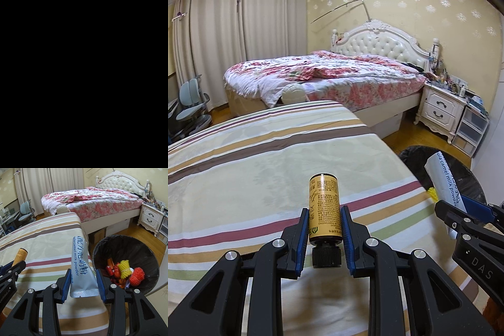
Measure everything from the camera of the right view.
Checking: how far is the table at column 232, row 181 from my camera right now? (Unit: centimeters)

Roughly 18.2 cm.

How far does the small yellow bottle at column 324, row 208 lie from the point of view of this shot? (Unit: centimeters)

About 10.7 cm.

How big is the depth gap between the spot at column 330, row 79 and the spot at column 414, row 246? (Unit: centimeters)

Looks like 55.4 cm.

need distance the table at column 232, row 181 to the small yellow bottle at column 324, row 208
(Unit: centimeters)

About 15.2 cm, straight-line.

